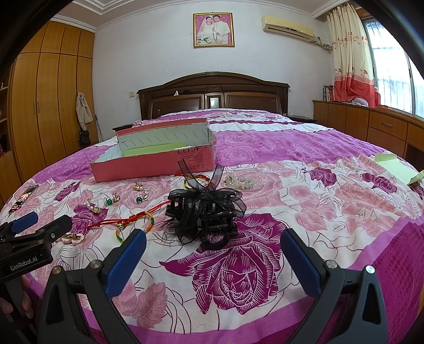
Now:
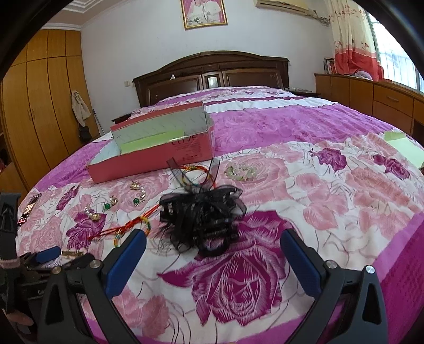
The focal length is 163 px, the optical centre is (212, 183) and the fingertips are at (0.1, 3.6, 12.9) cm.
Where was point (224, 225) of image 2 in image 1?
[226, 220]
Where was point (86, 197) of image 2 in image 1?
[87, 192]
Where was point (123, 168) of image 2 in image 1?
[126, 170]
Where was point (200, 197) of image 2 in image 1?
[206, 195]
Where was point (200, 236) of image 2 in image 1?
[205, 227]
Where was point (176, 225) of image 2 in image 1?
[181, 218]
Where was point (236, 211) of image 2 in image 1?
[237, 209]
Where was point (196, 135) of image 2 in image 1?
[200, 146]
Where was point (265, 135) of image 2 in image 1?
[262, 154]
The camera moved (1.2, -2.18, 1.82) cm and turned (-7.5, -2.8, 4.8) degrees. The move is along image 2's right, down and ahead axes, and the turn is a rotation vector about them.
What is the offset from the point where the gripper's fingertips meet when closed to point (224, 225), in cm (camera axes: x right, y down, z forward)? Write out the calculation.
In image 1: (226, 220)
Lens distortion: small
Without the rotation = (226, 220) rotated by (7.5, 2.8, -4.8) degrees = (236, 197)
Shift in y = 197 − 225 = -28 px
Pixels from centre = 197 − 183 = 14 px
Depth = (focal length × move down − pixels from centre × move ahead) ÷ shift = (163 × (-2.18) − 14 × 1.82) ÷ (-28) = (-355.34 − 25.48) ÷ (-28) = -380.82 ÷ (-28) = 13.6 cm
Right of the camera = (x − centre x) × depth ÷ focal length = (224 − 212) × 13.6 ÷ 163 = 1.0 cm
Down from the camera = (y − centre y) × depth ÷ focal length = (225 − 183) × 13.6 ÷ 163 = 3.5 cm
Offset = (right, down, depth) − fingertips = (1.0, 3.5, 13.6) − (0.1, 3.6, 12.9) = (0.9, -0.1, 0.7) cm
Between the fingers? maybe
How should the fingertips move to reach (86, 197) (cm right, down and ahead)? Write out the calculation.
In image 1: (87, 192)
Lens distortion: too large to triangulate
Estimated depth ≈ 24.3 cm
Right of the camera ≈ -24.2 cm
Down from the camera ≈ 2.7 cm
Offset = (right, down, depth) − fingertips = (-24.2, 2.7, 24.3) − (0.1, 3.6, 12.9) = (-24.3, -0.9, 11.4) cm
Between the fingers? no
